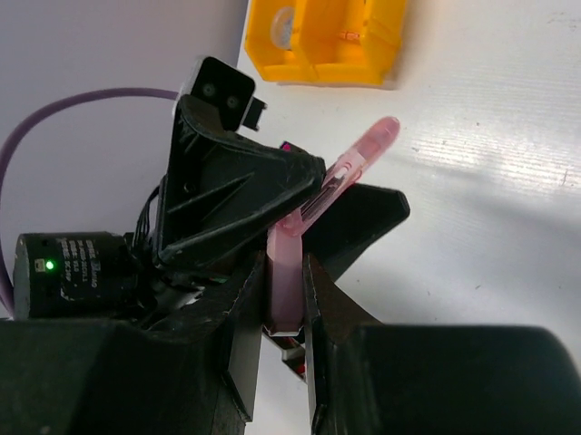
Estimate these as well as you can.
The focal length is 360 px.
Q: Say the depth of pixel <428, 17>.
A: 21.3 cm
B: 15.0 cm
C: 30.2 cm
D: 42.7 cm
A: D
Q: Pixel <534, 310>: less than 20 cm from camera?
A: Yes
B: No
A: B
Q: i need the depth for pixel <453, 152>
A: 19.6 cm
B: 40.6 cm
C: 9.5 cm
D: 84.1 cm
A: B
